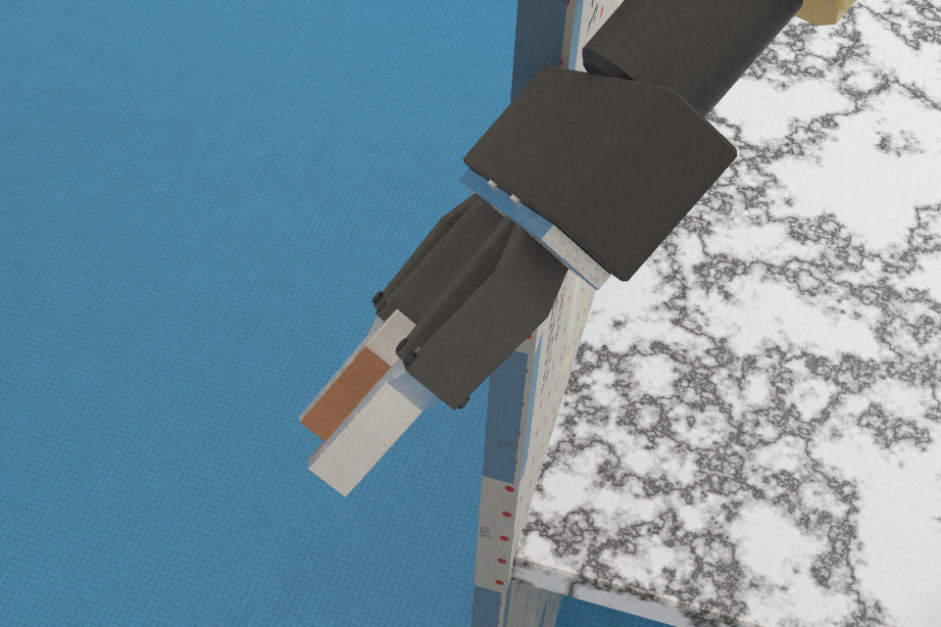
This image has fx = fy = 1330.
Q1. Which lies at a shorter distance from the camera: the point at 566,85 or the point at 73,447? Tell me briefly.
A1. the point at 566,85

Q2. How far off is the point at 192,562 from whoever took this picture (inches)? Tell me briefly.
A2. Close to 68.9 inches.

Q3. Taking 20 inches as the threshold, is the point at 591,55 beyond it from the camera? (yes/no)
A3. no

